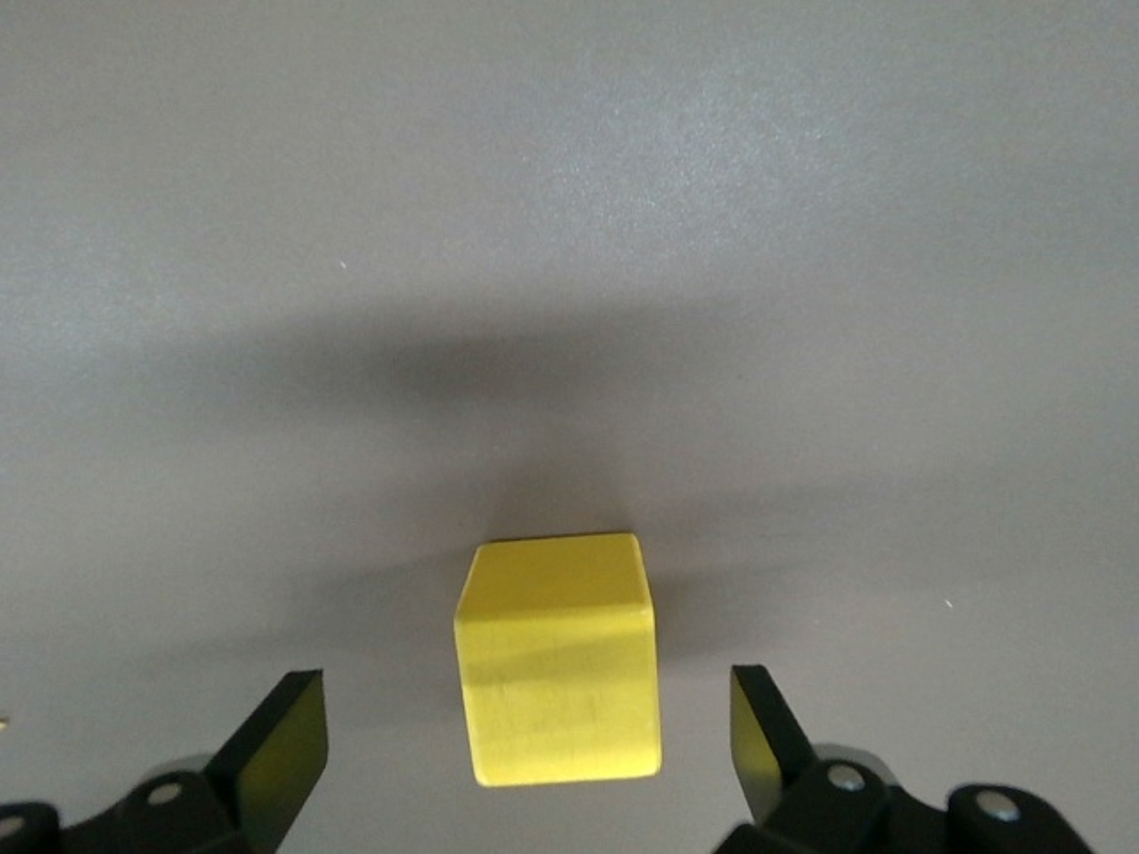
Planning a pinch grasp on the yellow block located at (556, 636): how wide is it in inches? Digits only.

1.9

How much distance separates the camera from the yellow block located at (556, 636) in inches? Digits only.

6.7

